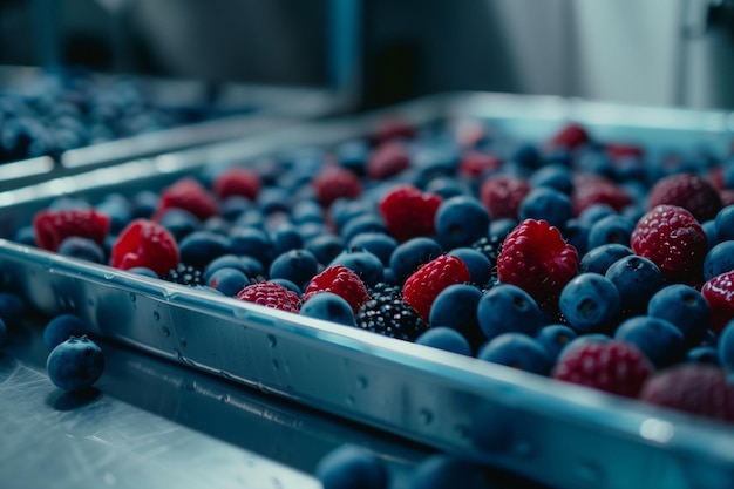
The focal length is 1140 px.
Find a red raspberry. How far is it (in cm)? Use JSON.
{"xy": [605, 367], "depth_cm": 24.4}
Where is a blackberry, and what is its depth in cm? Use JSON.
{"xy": [389, 314], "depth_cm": 28.9}
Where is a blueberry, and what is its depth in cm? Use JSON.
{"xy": [517, 353], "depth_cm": 26.0}
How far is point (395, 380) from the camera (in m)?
0.255
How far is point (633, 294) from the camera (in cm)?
29.7
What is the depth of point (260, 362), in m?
0.283
